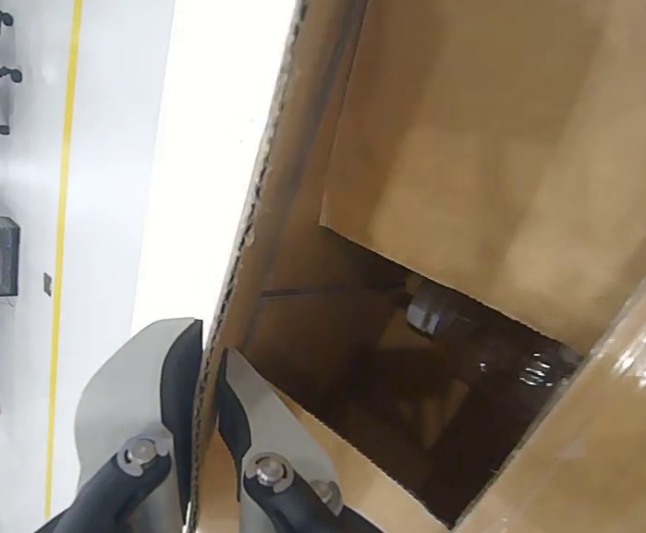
Input: I'm wondering how far pixel (x=354, y=220) is from pixel (x=91, y=482). Use millimetres.
Output: The real-world distance between pixel (x=91, y=482) and pixel (x=354, y=220) is approximately 161 mm.
Input: Pixel (x=48, y=276) — depth (millimetres)?
Output: In this image, the depth of pixel (x=48, y=276) is roughly 2098 mm.
Input: Give me the range from the camera to pixel (x=91, y=482). Use millimetres.
Output: The image puts pixel (x=91, y=482) at a depth of 72 mm.
Input: What distance is pixel (x=624, y=345) from the camera at (millimetres)?
Output: The depth at pixel (x=624, y=345) is 138 mm.
